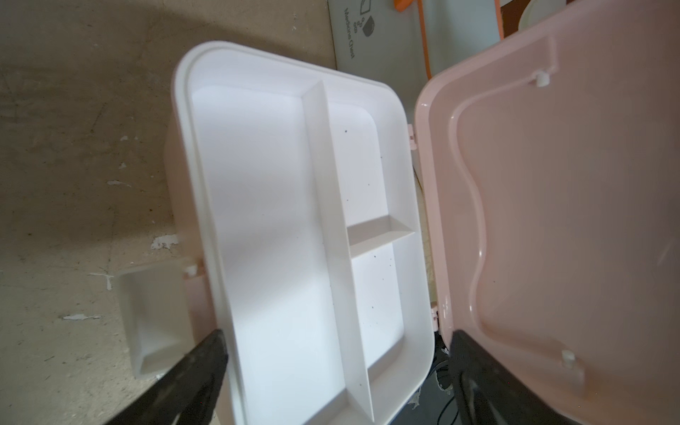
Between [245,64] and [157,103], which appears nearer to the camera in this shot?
[245,64]

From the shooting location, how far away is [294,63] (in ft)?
0.41

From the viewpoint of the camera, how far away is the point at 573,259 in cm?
13.5

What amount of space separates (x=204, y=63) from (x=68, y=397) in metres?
0.22

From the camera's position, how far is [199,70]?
105mm

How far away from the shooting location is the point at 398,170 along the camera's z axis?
0.19 meters

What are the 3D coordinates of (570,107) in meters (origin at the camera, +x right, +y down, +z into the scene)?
(0.121, -0.050, 0.124)

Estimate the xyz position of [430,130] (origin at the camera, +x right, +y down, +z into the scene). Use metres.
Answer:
(0.069, -0.056, 0.179)

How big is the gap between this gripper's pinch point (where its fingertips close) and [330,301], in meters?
0.07

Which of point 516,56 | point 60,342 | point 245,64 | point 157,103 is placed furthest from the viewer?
point 157,103

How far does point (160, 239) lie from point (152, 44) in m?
0.15

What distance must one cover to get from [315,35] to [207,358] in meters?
0.34

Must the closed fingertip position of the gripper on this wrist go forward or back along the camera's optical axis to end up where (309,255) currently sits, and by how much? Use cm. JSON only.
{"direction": "forward", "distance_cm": 6.1}

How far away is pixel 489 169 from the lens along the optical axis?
0.522ft

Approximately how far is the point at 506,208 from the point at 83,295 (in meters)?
0.29

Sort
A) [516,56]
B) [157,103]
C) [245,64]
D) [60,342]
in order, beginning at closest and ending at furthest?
[245,64]
[516,56]
[60,342]
[157,103]

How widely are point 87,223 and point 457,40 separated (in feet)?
1.04

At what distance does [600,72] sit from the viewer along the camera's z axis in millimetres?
114

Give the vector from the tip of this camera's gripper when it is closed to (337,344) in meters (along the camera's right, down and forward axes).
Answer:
(-0.001, 0.036, 0.068)

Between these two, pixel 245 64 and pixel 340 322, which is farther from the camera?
pixel 340 322

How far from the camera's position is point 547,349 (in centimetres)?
15.4

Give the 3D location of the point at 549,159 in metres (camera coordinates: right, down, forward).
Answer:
(0.119, -0.026, 0.134)

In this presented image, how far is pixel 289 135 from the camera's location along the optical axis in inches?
6.01

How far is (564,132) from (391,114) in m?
0.10

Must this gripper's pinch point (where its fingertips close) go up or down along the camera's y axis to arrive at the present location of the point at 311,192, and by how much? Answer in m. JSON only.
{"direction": "up", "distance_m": 0.061}

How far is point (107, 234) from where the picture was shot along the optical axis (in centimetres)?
17.2

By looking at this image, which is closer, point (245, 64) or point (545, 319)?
point (245, 64)
